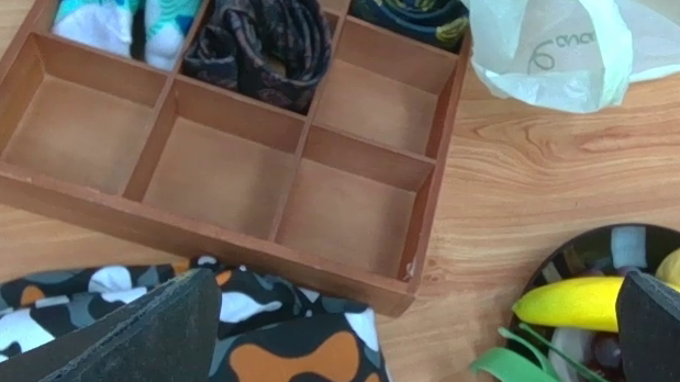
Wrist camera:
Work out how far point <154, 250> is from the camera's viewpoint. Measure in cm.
roughly 43 centimeters

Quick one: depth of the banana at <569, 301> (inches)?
roughly 16 inches

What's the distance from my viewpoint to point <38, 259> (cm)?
roughly 43 centimeters

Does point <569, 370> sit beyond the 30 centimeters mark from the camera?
yes

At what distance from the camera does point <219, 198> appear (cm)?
roughly 45 centimeters

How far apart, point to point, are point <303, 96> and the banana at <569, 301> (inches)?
roughly 8 inches

